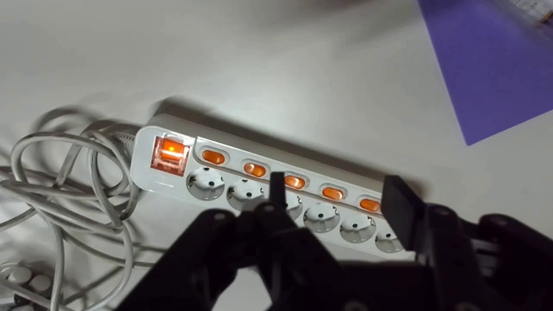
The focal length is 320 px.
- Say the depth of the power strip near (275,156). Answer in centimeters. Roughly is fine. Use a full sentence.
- The distance from the camera to the power strip near (275,156) is 32 cm.
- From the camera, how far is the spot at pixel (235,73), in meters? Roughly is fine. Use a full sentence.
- The distance between the lens and the spot at pixel (235,73) is 0.31 m.
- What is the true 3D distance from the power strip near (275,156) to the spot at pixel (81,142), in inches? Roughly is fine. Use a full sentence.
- The Euclidean distance from the power strip near (275,156) to the spot at pixel (81,142) measures 7 in.
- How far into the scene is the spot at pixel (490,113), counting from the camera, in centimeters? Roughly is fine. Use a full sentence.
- The spot at pixel (490,113) is at a depth of 32 cm.
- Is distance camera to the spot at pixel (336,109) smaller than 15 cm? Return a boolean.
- false
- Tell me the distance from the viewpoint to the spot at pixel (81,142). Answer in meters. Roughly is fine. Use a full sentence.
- The camera is separated from the spot at pixel (81,142) by 0.31 m.
